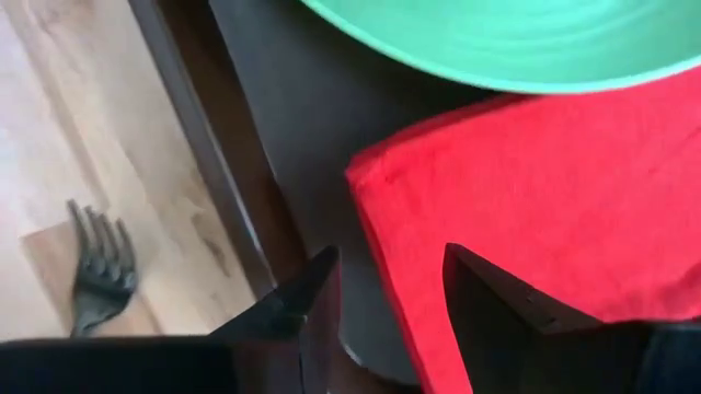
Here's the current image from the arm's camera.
How far sideways, vertically and forward or back is the red napkin seen at (551, 181) from the tool tip (centimetres)? Return JSON. Count right and up and forward as positive.
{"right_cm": 6.6, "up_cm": 1.3, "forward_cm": 3.7}
how far ahead of the gripper tips is the fork seen at (105, 273) along its axis
Report lengths in centimetres. Return JSON.
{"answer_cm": 4.6}
My fingers vs the fork seen at (105, 273): how far apart, left to right (centimetres)? Return JSON. Positive means right.
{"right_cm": -12.8}
